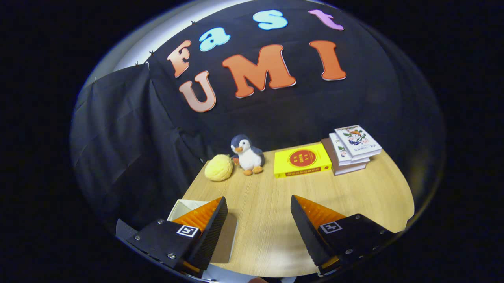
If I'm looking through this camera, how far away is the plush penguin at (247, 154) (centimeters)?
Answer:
Approximately 65.4 cm
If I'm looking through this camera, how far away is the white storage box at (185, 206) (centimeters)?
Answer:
Approximately 40.0 cm
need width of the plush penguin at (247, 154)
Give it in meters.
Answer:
Approximately 0.123 m
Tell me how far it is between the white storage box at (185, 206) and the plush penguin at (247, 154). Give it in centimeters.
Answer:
Approximately 41.1 cm
